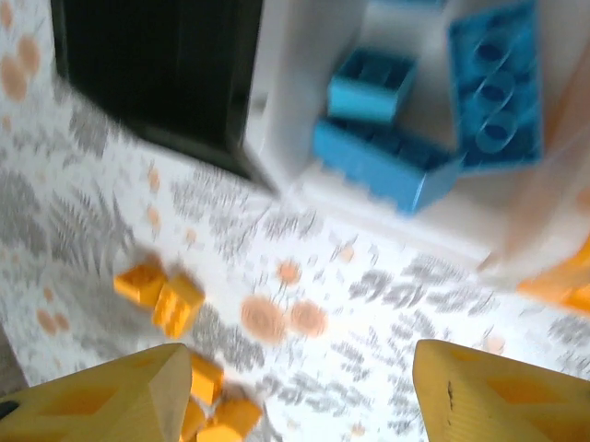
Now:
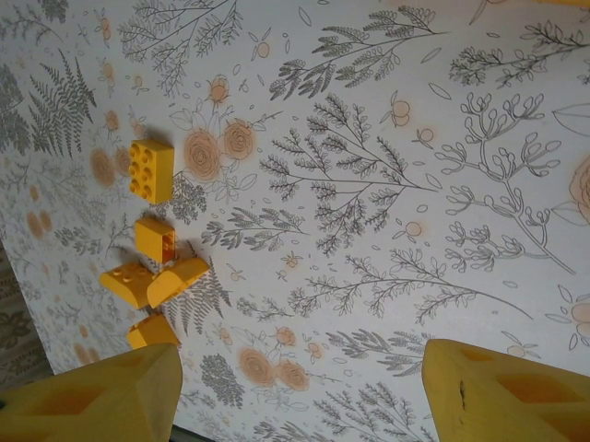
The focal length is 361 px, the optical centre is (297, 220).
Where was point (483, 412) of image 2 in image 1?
on the gripper
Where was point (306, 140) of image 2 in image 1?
[385, 343]
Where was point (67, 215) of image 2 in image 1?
[90, 324]
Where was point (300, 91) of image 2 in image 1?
[383, 303]
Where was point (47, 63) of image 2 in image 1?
[75, 188]
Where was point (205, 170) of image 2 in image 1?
[265, 334]
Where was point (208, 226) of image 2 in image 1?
[264, 380]
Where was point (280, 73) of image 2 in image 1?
[363, 281]
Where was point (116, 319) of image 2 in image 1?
hidden
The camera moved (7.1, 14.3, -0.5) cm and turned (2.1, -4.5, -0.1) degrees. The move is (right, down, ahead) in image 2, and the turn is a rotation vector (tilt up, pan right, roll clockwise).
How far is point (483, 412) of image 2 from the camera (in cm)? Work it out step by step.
Same point in image 1: it moves with the camera, so can't triangulate
Depth by eye ≈ 6.6 cm
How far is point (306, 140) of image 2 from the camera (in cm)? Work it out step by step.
Same point in image 1: (385, 343)
Lens distortion: small
With the camera's turn undone = (385, 343) rotated by (-2.1, 4.5, 0.1) degrees = (417, 361)
Parallax in y = 361 - 140 = 221 px
Pixels from centre = 361 - 220 = 141 px
Depth = (focal length · move down - pixels from centre · move ahead) / parallax = (361 · 14.3 - 141 · (-0.5)) / 221 = (5162.3 - (-70.5)) / 221 = 5232.8 / 221 = 23.7 cm
